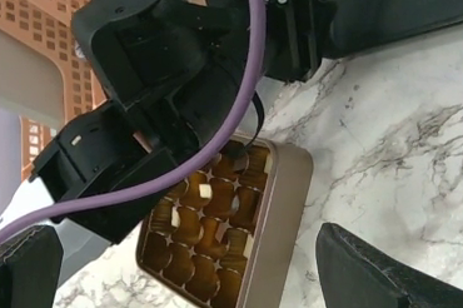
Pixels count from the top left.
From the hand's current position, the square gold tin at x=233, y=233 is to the right.
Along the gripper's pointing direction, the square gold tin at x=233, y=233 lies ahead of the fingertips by 200 mm.
